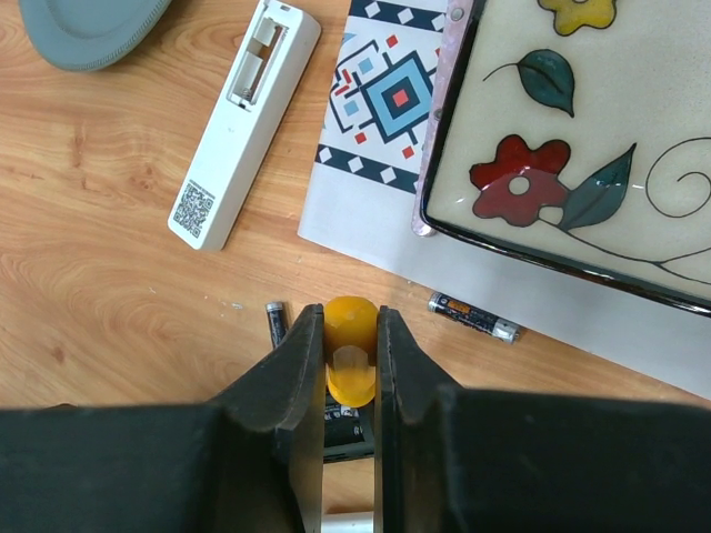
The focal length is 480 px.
farther from camera (the point at (684,74) vs the point at (283,498)): The point at (684,74)
farther from camera (the point at (490,213) vs the point at (359,449)): The point at (359,449)
farther from camera (the point at (54,73) vs the point at (631,229)): The point at (54,73)
real distance the point at (283,498) to the point at (684,74): 20.4 cm
distance camera to the point at (620,73): 18.8 cm
3D dist the point at (620,73) to the point at (54,73): 42.6 cm
